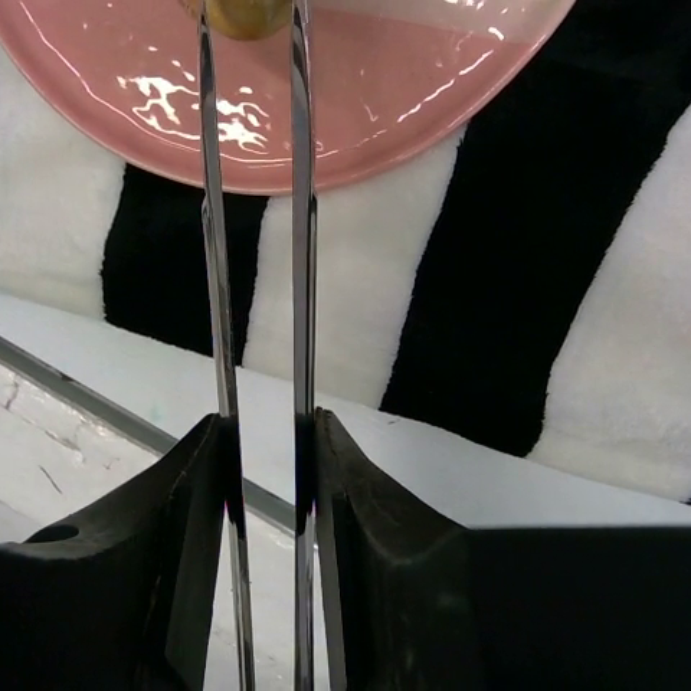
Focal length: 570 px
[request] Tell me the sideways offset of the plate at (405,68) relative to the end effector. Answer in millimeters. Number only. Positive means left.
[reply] -41
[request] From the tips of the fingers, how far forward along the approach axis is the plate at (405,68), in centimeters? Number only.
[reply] 9.8
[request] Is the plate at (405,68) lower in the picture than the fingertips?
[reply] no
